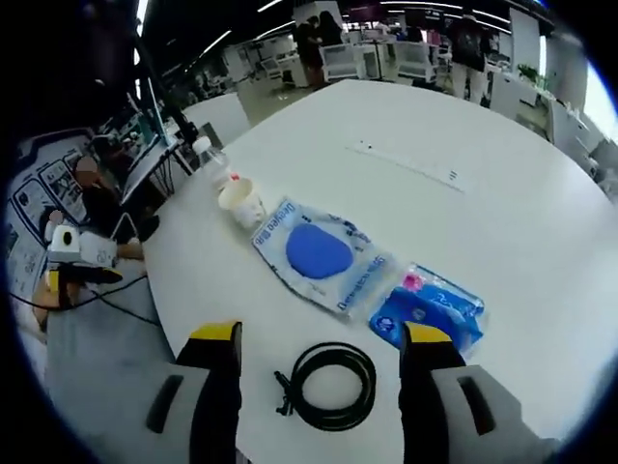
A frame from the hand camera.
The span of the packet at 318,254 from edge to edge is 5.4in.
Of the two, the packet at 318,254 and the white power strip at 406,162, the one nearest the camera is the packet.
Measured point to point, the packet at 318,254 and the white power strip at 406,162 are 10.6in apart.
